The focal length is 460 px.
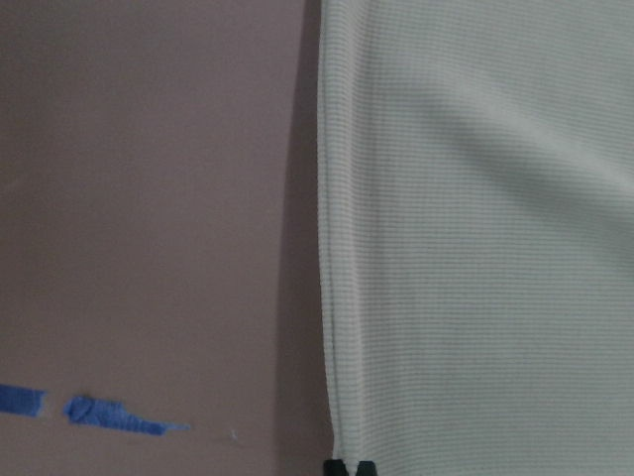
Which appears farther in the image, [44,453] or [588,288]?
[588,288]

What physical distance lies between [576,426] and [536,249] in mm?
74

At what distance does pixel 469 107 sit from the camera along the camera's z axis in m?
0.184

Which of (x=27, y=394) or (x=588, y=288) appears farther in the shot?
(x=588, y=288)

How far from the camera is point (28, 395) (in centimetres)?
16.8

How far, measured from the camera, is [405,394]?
0.181 metres

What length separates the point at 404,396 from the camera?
0.181 metres

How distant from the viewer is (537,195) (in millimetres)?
188

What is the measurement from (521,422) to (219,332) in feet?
0.414

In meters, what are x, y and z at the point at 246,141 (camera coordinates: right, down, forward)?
(-0.027, -0.038, 0.177)

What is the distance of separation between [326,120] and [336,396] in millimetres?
101

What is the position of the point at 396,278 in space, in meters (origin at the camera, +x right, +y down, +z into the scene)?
(0.032, 0.015, 0.184)

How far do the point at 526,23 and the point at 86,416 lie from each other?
234mm

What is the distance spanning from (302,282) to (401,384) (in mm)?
56

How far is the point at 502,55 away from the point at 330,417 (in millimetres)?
163

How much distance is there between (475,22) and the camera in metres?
0.187

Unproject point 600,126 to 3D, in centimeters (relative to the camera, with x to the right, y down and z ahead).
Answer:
(12.0, -4.8, 19.5)

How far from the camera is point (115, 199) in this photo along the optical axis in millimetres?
173

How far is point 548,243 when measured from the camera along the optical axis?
189 mm

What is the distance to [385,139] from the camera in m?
0.185
